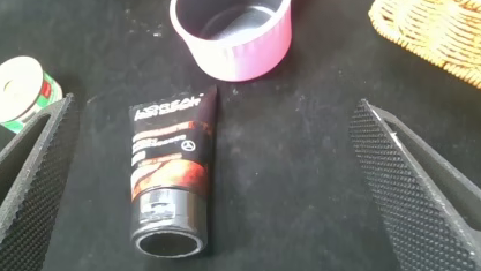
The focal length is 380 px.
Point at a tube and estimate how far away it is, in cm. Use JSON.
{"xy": [174, 120], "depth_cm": 28.0}
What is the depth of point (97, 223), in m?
0.29
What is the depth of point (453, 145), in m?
0.23
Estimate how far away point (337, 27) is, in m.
0.29
